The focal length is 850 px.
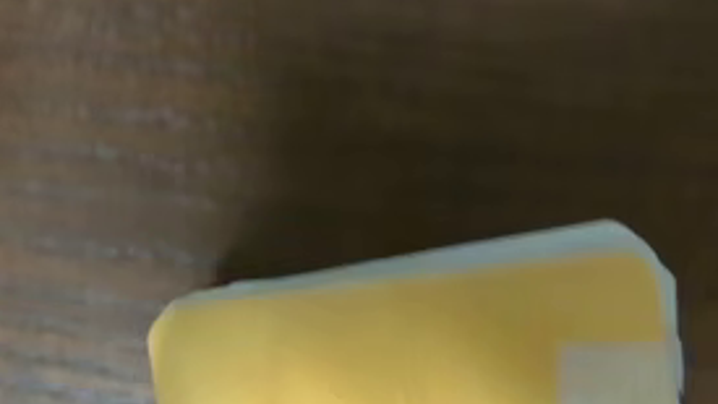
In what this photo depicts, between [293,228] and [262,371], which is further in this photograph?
[293,228]

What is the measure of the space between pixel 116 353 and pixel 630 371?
0.282 ft

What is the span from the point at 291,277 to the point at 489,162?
0.132ft

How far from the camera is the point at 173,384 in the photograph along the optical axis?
12.6 centimetres

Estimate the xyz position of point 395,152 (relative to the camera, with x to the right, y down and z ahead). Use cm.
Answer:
(0.7, -0.8, 14.9)

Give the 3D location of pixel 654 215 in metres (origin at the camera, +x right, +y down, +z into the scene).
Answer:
(0.053, 0.002, 0.148)

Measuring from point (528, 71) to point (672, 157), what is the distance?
1.18 inches

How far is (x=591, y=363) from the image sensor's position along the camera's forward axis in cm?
12.6

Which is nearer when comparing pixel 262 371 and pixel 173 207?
pixel 262 371

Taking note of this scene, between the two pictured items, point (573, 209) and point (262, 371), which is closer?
point (262, 371)

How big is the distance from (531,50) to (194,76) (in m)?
0.06

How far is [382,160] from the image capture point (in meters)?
0.15

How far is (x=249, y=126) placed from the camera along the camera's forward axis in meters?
0.15

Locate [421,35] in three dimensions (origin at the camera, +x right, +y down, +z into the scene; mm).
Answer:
(11, -29, 150)

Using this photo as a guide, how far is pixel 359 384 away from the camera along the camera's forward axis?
0.413 ft

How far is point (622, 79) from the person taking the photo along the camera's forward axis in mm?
149

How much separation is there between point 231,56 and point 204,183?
0.02 m

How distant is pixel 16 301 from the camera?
0.487 ft

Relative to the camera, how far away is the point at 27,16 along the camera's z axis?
15.1 cm

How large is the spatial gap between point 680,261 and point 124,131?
0.328 ft

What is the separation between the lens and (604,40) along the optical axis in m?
0.15
